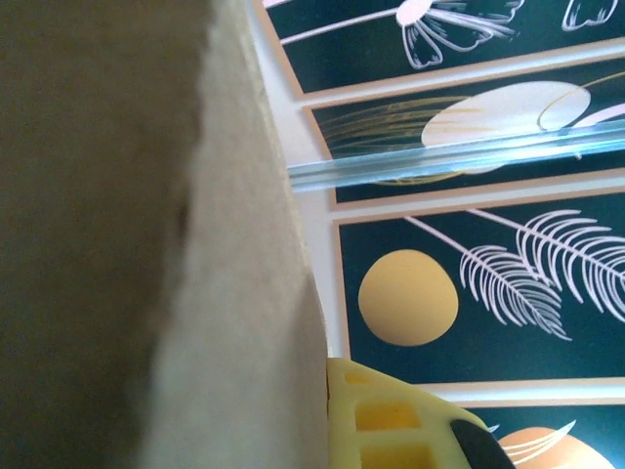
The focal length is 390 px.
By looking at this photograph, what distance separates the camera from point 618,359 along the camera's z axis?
0.632 meters

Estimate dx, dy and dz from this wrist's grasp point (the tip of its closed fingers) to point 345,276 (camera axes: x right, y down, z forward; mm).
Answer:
(65, 42, 655)

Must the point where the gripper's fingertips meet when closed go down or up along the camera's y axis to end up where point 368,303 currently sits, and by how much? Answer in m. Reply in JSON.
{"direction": "down", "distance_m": 0.092}

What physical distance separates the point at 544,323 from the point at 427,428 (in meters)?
0.728

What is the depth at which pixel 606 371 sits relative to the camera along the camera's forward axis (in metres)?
0.633

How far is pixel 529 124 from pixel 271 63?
0.465 m

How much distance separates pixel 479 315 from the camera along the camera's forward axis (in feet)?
2.266

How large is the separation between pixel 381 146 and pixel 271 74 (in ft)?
0.985

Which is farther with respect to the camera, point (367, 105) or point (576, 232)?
point (576, 232)

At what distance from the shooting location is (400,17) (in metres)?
0.374

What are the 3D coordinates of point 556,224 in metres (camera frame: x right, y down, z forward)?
(0.439, -0.022, 0.684)

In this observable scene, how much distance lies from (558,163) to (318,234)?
458mm

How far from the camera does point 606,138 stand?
0.669 meters

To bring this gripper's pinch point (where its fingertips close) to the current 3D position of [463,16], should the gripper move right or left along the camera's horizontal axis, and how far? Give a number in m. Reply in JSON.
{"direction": "right", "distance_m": 0.150}

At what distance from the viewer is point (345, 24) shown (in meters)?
0.379

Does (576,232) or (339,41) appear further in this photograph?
(576,232)

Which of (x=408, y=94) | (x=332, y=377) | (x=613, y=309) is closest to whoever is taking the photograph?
(x=332, y=377)

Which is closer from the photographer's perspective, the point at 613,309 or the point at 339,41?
the point at 339,41

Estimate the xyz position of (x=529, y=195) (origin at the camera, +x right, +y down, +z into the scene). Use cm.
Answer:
(40.0, -7.4, 69.9)

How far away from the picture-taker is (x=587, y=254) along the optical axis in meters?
0.667

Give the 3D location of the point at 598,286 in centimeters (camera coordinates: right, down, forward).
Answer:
(49.3, 8.6, 65.6)

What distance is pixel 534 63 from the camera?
47.1cm

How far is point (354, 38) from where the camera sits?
40.1cm

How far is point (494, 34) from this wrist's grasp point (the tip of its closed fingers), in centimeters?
44.8

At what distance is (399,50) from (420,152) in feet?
1.039

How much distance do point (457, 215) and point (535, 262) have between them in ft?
0.515

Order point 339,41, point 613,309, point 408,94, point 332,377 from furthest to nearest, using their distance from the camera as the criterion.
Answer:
point 613,309 → point 408,94 → point 339,41 → point 332,377
